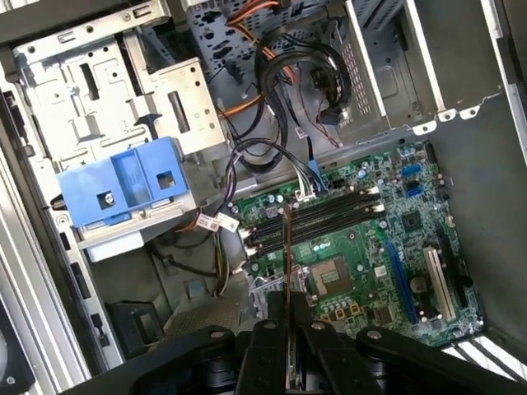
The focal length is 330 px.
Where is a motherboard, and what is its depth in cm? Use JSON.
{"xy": [380, 261], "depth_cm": 38.1}
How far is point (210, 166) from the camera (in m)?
0.351
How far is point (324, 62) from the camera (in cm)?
26.9
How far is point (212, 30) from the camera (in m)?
0.273
